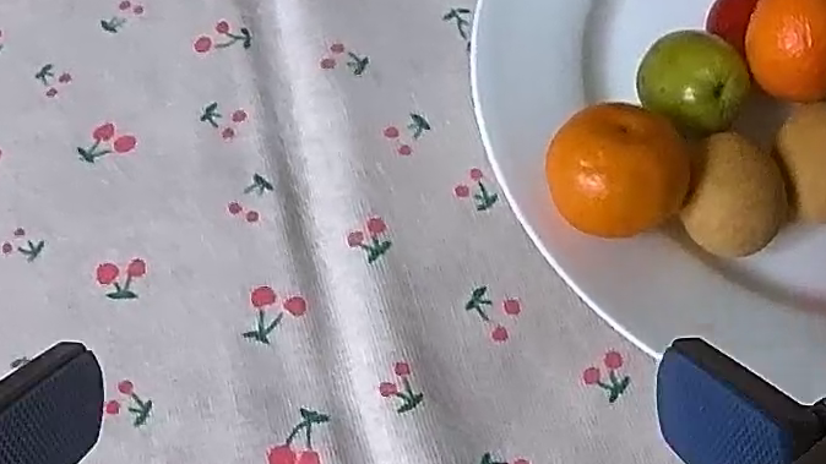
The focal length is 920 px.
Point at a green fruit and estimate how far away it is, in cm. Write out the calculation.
Position in the image: (690, 77)
Opposite edges: (648, 50), (739, 109)
Size in pixels = √((739 - 648)² + (109 - 50)²) = 108 px
Actual size ≈ 2.6 cm
Depth = focal length × actual size / size in pixels = 920 × 2.6 / 108 = 22.1 cm
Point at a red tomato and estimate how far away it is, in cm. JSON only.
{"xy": [724, 11], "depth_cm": 23.6}
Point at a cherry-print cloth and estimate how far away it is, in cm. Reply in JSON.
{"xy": [139, 83], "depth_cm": 26.9}
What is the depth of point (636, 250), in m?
0.21
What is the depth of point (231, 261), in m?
0.23
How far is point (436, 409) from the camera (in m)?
0.20
